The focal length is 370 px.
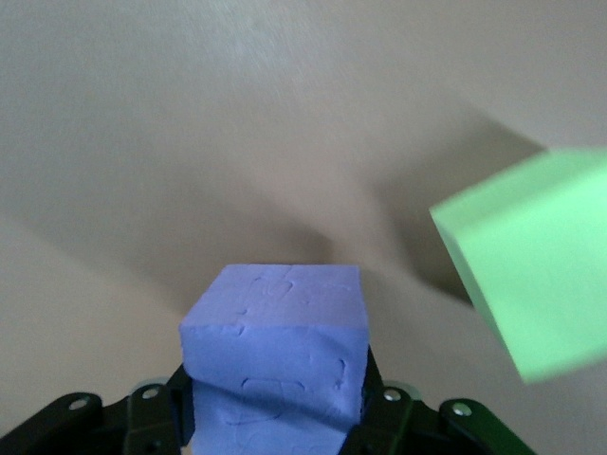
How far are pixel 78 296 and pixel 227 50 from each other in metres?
0.166

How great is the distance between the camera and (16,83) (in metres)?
0.190

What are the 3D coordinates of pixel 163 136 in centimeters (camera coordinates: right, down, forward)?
(-7.3, -4.8, 18.7)

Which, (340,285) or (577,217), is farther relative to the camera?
(340,285)

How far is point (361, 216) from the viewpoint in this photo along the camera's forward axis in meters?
0.184

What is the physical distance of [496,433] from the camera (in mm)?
95

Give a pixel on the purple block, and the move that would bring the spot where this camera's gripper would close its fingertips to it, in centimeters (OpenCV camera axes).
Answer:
(274,355), offset (0.0, -2.2, -4.7)

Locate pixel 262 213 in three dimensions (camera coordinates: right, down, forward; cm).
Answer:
(-2.3, -0.9, 19.0)

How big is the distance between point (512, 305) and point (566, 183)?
44 millimetres

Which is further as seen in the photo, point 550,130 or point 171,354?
point 171,354

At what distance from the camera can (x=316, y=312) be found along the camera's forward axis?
12.3 centimetres

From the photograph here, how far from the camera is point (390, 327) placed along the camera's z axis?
197 millimetres

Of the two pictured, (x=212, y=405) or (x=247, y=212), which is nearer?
(x=212, y=405)

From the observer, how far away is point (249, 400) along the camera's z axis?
123 mm

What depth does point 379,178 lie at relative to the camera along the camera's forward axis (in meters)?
0.178

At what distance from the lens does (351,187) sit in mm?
181

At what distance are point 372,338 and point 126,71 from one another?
0.615ft

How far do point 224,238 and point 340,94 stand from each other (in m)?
0.094
